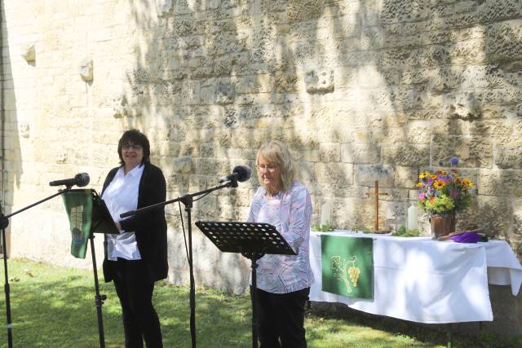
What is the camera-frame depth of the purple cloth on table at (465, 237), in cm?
618.4
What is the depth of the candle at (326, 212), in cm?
737.5
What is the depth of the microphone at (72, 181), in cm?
530.9
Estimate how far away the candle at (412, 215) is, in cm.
675.4
